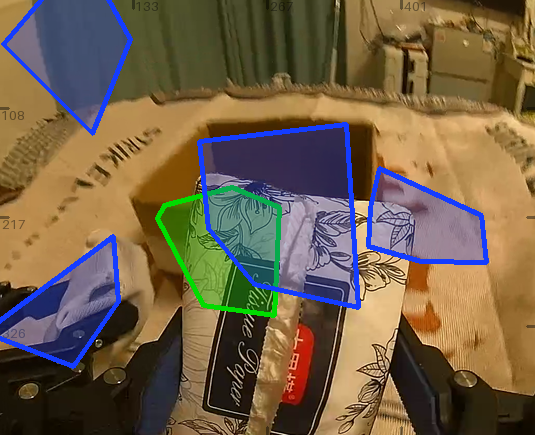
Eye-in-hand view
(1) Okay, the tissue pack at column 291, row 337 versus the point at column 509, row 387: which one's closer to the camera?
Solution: The tissue pack at column 291, row 337 is nearer.
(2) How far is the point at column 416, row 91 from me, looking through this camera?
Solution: It's 1.615 m away.
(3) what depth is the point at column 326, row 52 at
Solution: That's 2.038 m.
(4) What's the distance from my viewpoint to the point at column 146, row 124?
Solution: Roughly 0.692 m.
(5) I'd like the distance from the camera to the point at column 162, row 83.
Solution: 1.590 m.
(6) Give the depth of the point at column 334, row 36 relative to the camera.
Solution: About 1.943 m from the camera.
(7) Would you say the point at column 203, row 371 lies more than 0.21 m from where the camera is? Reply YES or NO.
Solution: NO.
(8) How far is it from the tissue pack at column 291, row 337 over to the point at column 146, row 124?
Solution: Somewhere around 0.716 m.
